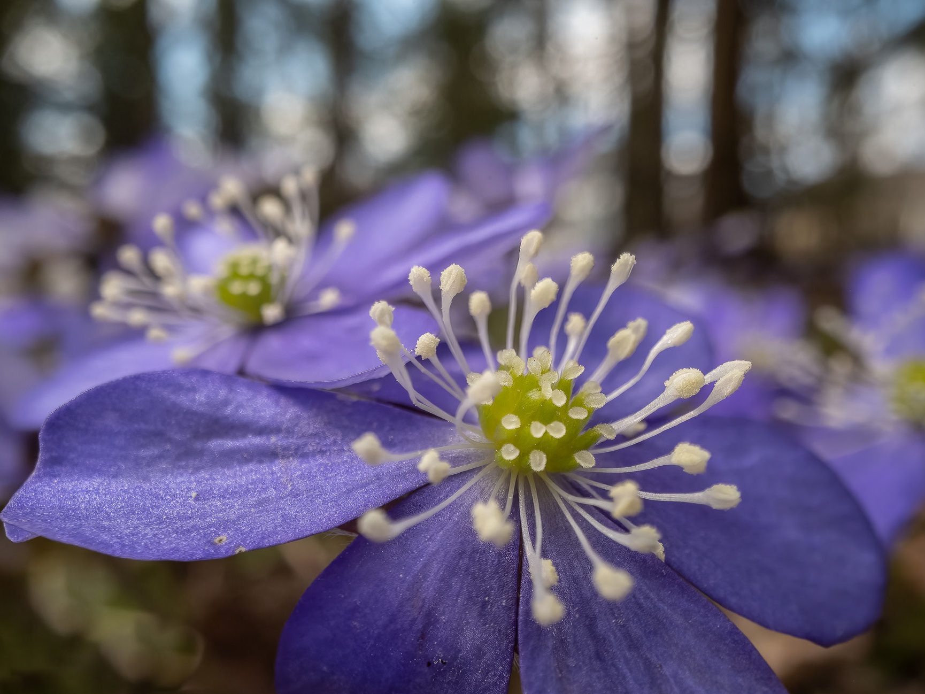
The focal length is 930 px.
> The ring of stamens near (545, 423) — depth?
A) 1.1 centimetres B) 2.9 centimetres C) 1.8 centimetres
B
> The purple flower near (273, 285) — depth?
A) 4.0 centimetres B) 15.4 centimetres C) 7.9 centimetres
A
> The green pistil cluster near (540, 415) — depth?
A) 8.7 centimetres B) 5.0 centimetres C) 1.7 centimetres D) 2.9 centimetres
D
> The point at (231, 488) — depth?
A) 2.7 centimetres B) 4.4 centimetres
A
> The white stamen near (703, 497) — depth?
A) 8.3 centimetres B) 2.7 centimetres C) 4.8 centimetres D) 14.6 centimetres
B
